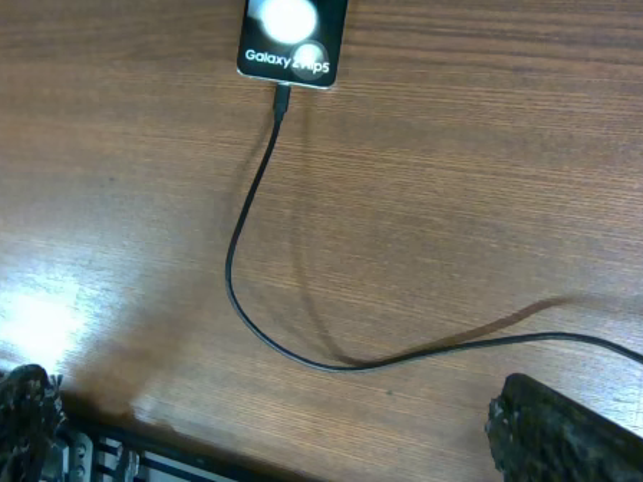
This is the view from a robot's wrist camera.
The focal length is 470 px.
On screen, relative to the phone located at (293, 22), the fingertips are lower.
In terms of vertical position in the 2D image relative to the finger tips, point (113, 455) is further down.
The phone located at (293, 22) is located 12 in from the end effector's fingertips.
